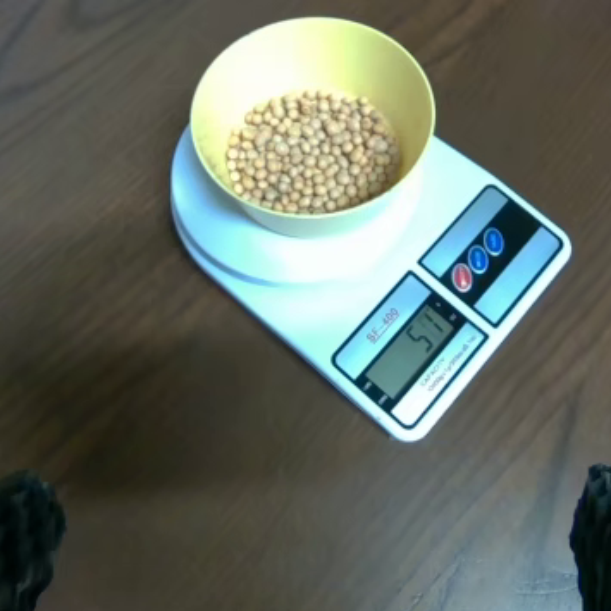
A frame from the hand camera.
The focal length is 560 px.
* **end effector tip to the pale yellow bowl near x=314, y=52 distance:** 27.0 centimetres.
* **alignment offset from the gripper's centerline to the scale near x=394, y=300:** Right: 4.0 centimetres, then down: 5.5 centimetres.
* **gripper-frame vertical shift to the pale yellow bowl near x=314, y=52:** Up: 6.4 centimetres.
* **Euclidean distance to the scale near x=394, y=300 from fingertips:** 21.2 centimetres.
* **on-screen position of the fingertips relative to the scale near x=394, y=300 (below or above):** Below.
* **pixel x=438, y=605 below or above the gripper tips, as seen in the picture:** Below.
